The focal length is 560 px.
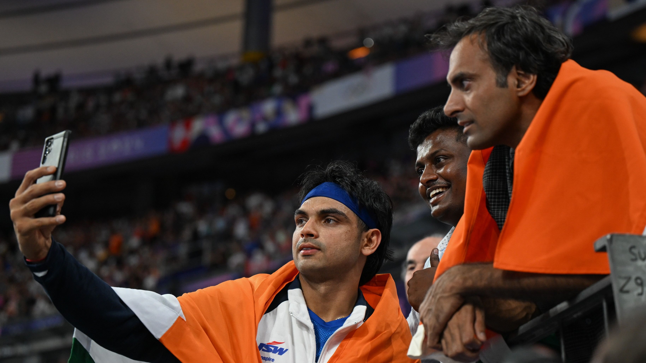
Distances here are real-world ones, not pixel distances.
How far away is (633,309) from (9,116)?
72.7 feet

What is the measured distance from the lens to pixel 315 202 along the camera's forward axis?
111 inches

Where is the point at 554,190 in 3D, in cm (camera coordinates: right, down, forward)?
(58, 2, 141)

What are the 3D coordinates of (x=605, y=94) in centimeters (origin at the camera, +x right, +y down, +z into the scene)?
(73, -22, 145)

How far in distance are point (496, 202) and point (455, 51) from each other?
48cm

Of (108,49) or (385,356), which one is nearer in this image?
(385,356)

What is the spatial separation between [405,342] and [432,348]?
0.92 m

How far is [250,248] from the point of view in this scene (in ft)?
38.9

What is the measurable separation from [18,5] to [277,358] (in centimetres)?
2177

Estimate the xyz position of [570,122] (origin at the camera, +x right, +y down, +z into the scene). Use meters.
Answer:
(0.64, -0.15, 1.46)

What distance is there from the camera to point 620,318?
3.51 ft

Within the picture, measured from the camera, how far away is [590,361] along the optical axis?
118 centimetres

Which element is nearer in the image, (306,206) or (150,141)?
(306,206)

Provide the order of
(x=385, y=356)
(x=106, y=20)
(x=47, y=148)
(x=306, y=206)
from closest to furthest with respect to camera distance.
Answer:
(x=47, y=148), (x=385, y=356), (x=306, y=206), (x=106, y=20)

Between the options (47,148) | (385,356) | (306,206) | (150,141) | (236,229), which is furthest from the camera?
(150,141)

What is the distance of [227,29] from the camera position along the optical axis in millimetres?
20828

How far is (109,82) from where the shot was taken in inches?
889

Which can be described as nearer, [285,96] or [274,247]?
[274,247]

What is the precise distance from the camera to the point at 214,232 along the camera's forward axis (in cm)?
1415

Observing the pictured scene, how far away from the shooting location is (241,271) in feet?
37.5

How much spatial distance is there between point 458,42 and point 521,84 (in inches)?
9.5

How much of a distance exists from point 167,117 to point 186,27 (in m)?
4.73

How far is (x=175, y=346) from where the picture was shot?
2.15 m
